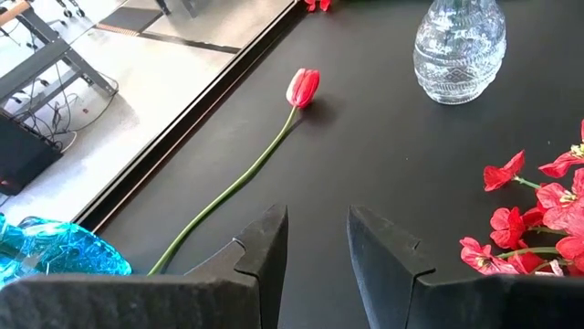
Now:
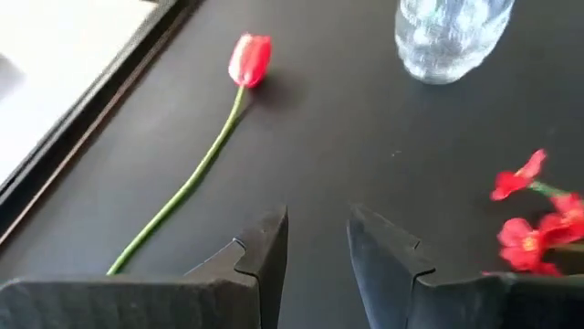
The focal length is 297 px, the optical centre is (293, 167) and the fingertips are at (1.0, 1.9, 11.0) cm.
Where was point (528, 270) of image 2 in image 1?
[510, 248]
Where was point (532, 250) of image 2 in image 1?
[515, 233]
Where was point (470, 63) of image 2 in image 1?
[477, 87]
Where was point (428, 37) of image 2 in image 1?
[438, 68]
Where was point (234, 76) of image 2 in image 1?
[289, 99]
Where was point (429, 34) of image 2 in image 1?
[438, 65]
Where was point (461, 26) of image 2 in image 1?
[465, 57]
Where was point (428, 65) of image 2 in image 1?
[441, 89]
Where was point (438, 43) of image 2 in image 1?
[447, 72]
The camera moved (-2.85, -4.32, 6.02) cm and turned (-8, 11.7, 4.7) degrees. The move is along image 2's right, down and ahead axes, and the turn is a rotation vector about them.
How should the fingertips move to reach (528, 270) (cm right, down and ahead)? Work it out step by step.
Same point in image 1: (510, 248)
Lens distortion: small
Without the rotation = (510, 248) rotated by (8, -11.7, -4.7) degrees = (428, 185)
Shift in x = 428 − 528 = -100 px
Pixels from centre = 428 − 293 = 135 px
Depth = (focal length × move right − pixels from centre × move ahead) ÷ shift = (297 × (-2.85) − 135 × 6.02) ÷ (-100) = (-846.45 − 812.7) ÷ (-100) = -1659.15 ÷ (-100) = 16.6 cm
Right of the camera ≈ 13.3 cm
Down from the camera ≈ 5.8 cm
Offset = (right, down, depth) − fingertips = (13.3, 5.8, 16.6) − (1.0, 1.9, 11.0) = (12.3, 3.9, 5.6) cm
If I closed now, would that point be between the fingertips? no
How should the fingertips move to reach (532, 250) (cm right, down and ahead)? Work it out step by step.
Same point in image 1: (515, 233)
Lens distortion: small
Without the rotation = (515, 233) rotated by (8, -11.7, -4.7) degrees = (432, 172)
Shift in x = 432 − 532 = -100 px
Pixels from centre = 432 − 293 = 139 px
Depth = (focal length × move right − pixels from centre × move ahead) ÷ shift = (297 × (-2.85) − 139 × 6.02) ÷ (-100) = (-846.45 − 836.78) ÷ (-100) = -1683.23 ÷ (-100) = 16.8 cm
Right of the camera ≈ 13.7 cm
Down from the camera ≈ 4.8 cm
Offset = (right, down, depth) − fingertips = (13.7, 4.8, 16.8) − (1.0, 1.9, 11.0) = (12.7, 2.9, 5.8) cm
If I closed now, would that point be between the fingertips? no
